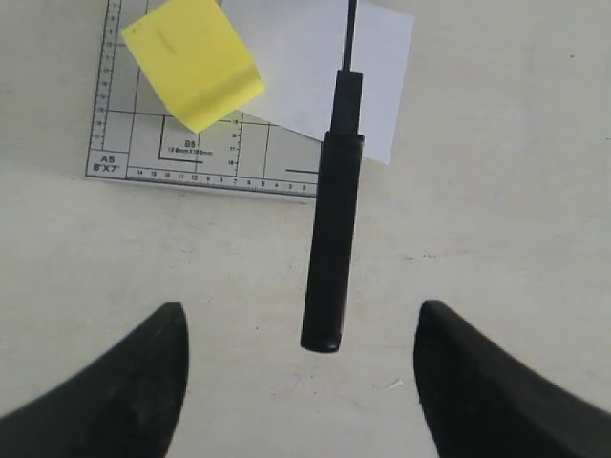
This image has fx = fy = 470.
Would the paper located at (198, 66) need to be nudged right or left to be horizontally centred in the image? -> Right
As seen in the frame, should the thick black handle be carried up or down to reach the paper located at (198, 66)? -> Up
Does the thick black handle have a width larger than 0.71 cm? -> Yep
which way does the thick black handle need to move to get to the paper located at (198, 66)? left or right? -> Left
